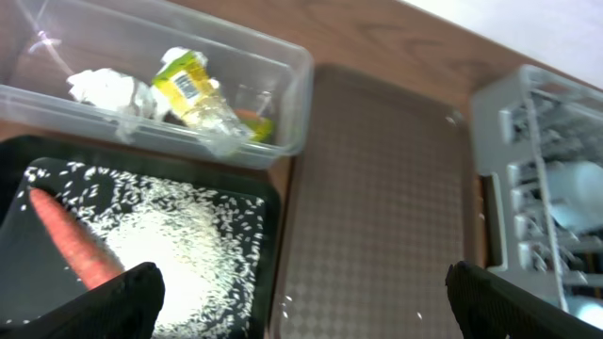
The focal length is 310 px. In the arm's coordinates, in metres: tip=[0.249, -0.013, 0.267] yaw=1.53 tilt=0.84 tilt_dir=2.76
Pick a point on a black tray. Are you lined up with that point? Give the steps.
Black tray: pixel (24, 150)
Where the gripper would land, going straight down: (216, 273)
Error right in the image ≈ -0.201 m
Error up in the image ≈ 0.117 m
Image right, in the arm's axes = (cos(yaw), sin(yaw)) = (cos(1.53), sin(1.53)) = (0.041, 0.999)
Image up, in the arm's axes = (-sin(yaw), cos(yaw)) = (-0.999, 0.041)
Move = error right × image right + error up × image up = -0.201 × (0.041, 0.999) + 0.117 × (-0.999, 0.041) = (-0.125, -0.196) m
Target = tip + move = (0.249, -0.013) + (-0.125, -0.196) = (0.124, -0.209) m
Distance to move = √((-0.125)² + (-0.196)²) = 0.232 m
Lined up (within 0.02 m)? 0.232 ≥ 0.02, so no
